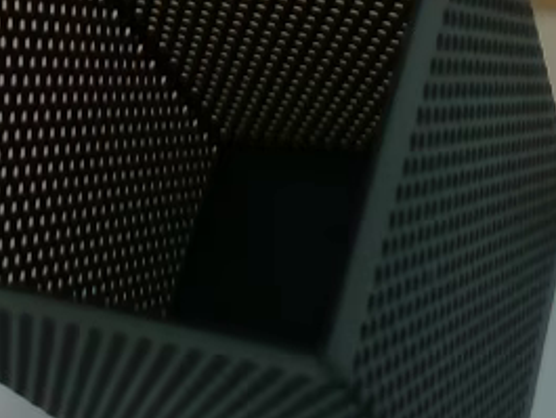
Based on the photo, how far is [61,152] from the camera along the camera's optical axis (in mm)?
207

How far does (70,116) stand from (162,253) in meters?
0.05

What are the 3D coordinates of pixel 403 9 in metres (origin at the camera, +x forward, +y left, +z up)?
(0.200, -0.019, 0.031)

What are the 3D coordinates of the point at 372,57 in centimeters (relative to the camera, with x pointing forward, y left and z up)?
(21.7, -1.6, 2.6)

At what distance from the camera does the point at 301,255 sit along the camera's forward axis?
252 millimetres

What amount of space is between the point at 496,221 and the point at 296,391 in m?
0.06

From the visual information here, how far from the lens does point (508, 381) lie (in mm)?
209

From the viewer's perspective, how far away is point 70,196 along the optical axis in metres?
0.21

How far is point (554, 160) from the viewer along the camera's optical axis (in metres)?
0.22

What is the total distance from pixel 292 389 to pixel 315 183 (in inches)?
4.63

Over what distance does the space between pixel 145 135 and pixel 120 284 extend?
0.03 m

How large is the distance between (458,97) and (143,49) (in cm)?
8.3

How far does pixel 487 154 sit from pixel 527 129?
0.077 feet

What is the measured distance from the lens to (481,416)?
0.635 ft

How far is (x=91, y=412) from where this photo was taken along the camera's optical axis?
0.20 m

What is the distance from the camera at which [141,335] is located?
0.14 m

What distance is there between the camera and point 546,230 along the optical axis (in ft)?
0.73

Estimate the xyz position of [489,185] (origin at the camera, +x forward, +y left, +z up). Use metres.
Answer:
(0.181, -0.029, 0.003)
